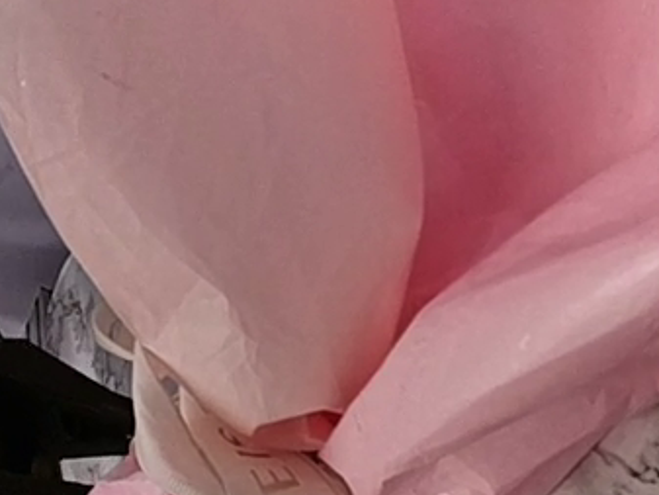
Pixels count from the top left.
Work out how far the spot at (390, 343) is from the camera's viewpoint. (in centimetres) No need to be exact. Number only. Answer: 15
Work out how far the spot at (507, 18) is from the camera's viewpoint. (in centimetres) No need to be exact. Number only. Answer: 17
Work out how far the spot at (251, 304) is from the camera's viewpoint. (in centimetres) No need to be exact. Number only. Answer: 13
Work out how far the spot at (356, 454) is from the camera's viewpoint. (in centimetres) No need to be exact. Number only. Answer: 14
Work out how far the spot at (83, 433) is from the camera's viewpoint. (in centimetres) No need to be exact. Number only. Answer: 26
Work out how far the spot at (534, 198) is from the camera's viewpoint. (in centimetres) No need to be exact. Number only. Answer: 16
